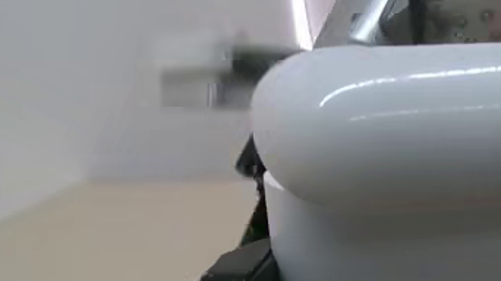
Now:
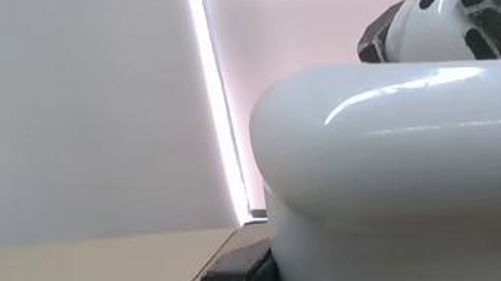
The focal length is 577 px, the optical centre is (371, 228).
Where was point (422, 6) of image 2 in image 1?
moved
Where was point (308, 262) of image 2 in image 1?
on the gripper
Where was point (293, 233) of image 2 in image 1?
on the gripper
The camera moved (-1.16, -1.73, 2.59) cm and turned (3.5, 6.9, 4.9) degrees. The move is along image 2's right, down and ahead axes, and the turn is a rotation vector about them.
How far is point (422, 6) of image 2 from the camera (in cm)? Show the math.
In image 1: it moved, so can't triangulate
Depth ≈ 11.9 cm
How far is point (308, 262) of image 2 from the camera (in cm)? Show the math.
In image 1: it moves with the camera, so can't triangulate
Depth ≈ 8.8 cm
